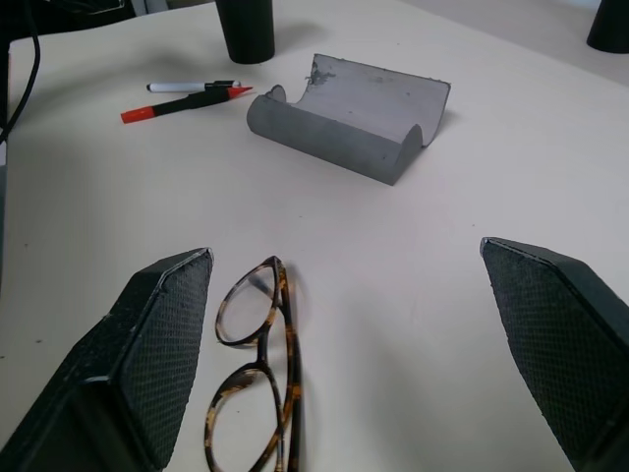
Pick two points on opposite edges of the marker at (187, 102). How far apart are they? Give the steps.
Physical size ≈ 14.1 cm
Endpoints: (122, 120), (251, 86)
Apparent size = √((251 - 122)² + (120 - 86)²) = 133 px
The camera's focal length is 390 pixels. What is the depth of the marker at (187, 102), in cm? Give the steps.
Distance from the camera = focal length × physical size / apparent size = 390 × 14.1 / 133 = 41.3 cm
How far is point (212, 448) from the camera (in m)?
0.174
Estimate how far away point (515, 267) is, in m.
0.086
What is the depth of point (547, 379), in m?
0.074
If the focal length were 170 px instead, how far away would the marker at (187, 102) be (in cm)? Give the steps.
Distance from the camera = focal length × physical size / apparent size = 170 × 14.1 / 133 = 18.0 cm
